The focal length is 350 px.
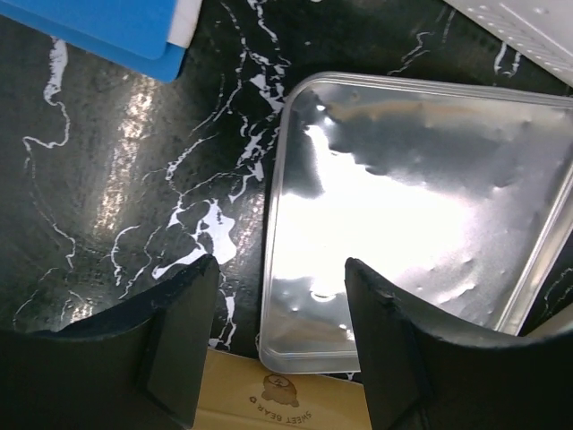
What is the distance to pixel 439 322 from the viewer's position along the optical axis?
81 mm

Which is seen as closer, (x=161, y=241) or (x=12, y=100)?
(x=12, y=100)

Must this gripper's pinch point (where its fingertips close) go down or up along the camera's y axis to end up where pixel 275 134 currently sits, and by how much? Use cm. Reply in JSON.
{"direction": "up", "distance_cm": 6.0}

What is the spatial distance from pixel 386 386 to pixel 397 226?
12.6 centimetres

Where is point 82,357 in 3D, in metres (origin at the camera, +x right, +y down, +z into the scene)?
(-0.031, 0.021, 0.052)

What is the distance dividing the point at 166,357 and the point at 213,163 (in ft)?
0.35

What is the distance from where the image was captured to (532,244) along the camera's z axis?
22.7cm

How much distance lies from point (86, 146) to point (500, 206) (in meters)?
0.23

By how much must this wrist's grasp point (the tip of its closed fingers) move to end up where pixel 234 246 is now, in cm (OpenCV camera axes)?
(-2.8, -0.3, 4.6)

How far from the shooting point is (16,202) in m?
0.17

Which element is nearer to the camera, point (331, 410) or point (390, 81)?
point (390, 81)

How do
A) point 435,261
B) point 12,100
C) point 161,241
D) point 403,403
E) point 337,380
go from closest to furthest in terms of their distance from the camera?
point 403,403, point 12,100, point 161,241, point 435,261, point 337,380

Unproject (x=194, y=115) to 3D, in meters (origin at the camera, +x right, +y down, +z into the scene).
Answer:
(-0.043, -0.048, 0.162)

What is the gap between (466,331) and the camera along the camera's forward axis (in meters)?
0.07

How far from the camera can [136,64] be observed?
14.1 centimetres

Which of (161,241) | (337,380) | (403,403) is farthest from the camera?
(337,380)

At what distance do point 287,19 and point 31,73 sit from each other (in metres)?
0.11

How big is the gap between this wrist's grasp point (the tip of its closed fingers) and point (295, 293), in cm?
7.0

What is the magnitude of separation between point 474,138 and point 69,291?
0.781ft

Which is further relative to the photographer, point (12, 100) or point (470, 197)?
point (470, 197)

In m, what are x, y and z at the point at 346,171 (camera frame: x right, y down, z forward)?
(0.031, -0.025, 0.185)

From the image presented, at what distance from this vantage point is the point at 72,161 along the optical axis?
0.16 meters

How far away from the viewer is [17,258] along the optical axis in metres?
0.18

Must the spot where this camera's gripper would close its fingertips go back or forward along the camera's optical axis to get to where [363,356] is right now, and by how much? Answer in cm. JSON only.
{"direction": "back", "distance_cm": 3.2}

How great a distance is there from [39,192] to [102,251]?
4.1cm

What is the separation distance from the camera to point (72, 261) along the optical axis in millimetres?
184

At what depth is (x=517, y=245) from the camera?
225mm
